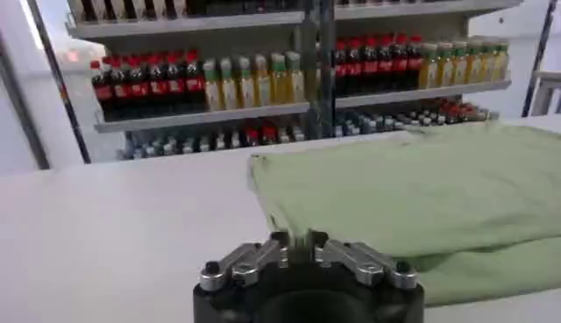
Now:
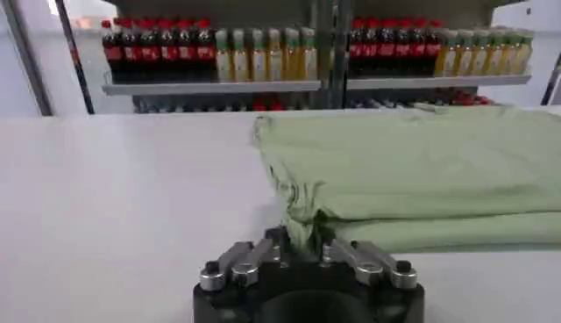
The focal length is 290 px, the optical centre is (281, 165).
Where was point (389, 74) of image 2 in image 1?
[375, 90]
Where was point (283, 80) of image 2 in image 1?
[273, 104]
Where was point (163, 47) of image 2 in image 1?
[152, 83]
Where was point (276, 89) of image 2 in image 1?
[266, 113]
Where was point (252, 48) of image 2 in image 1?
[239, 76]
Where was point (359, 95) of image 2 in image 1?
[348, 112]
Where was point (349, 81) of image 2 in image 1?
[337, 100]
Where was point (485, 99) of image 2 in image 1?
[470, 106]
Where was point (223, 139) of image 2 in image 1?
[219, 182]
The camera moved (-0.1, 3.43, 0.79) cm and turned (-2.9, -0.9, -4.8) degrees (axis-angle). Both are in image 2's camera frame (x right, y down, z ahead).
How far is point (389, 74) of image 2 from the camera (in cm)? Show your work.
In image 1: (375, 90)
Lens distortion: small
Without the rotation = (375, 90) rotated by (2.9, 0.9, 4.8) degrees = (388, 82)
Disparity in y = 82 - 74 = 8 px, too small to triangulate
Estimated depth ≈ 128.4 cm
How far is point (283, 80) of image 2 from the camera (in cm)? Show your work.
In image 1: (273, 104)
Lens distortion: small
Without the rotation = (273, 104) rotated by (2.9, 0.9, 4.8) degrees = (283, 88)
Disparity in y = 88 - 80 = 8 px, too small to triangulate
Estimated depth ≈ 124.7 cm
